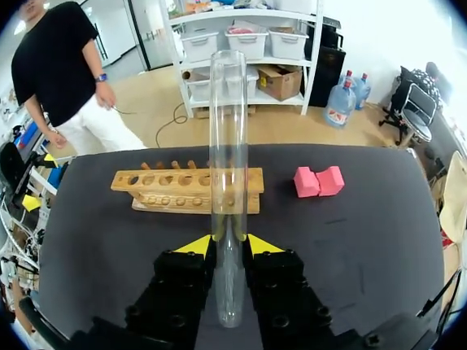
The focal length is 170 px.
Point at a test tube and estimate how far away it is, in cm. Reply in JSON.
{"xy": [227, 150], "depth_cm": 8.8}
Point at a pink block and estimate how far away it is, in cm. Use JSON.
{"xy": [330, 179], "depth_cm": 27.3}
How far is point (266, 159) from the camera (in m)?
0.348
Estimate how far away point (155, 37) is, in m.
2.157
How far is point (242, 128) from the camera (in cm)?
8.8
